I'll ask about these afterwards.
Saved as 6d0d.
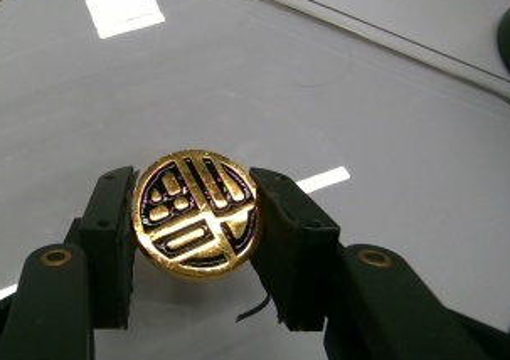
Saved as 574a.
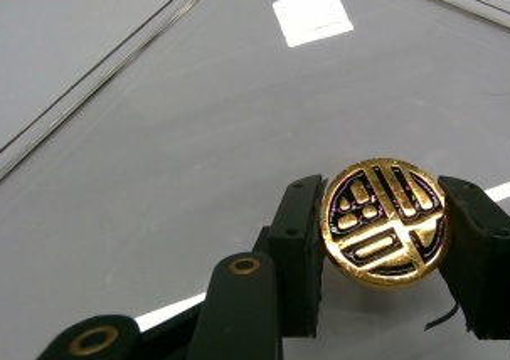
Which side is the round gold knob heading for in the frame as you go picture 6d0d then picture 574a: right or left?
right
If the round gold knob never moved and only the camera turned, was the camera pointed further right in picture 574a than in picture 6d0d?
no
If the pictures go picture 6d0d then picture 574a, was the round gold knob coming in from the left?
yes
